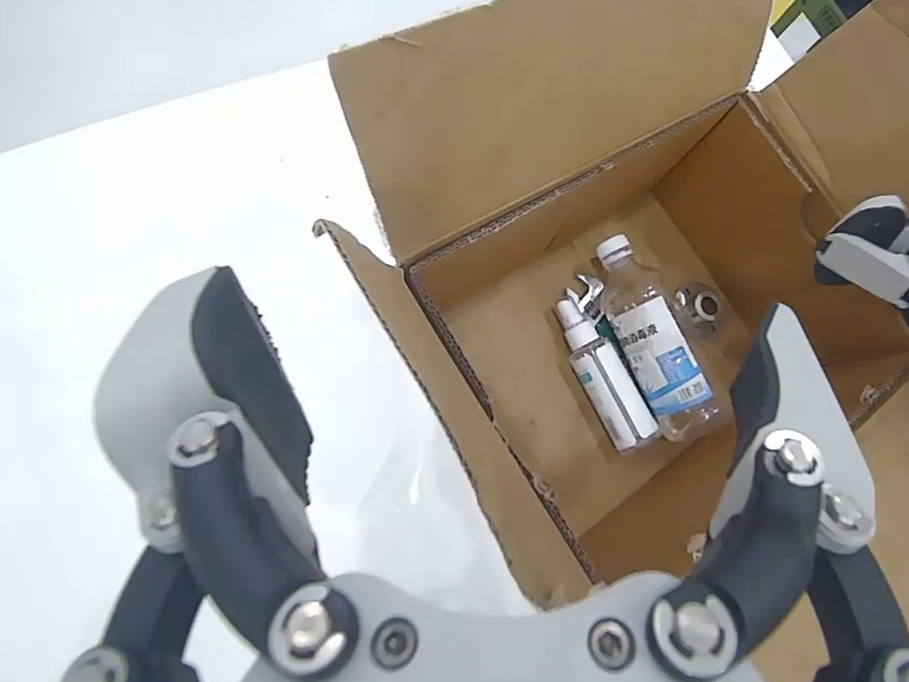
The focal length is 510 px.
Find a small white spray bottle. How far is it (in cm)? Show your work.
Position in the image: (596, 362)
Edges: (561, 301), (641, 445)
Apparent size = √((641 − 561)² + (445 − 301)²) = 165 px
Physical size ≈ 13.7 cm
Depth = focal length × physical size / apparent size = 510 × 13.7 / 165 = 42.3 cm
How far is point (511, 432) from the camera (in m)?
0.429
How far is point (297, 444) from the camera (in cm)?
9.8
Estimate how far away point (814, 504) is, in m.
0.075
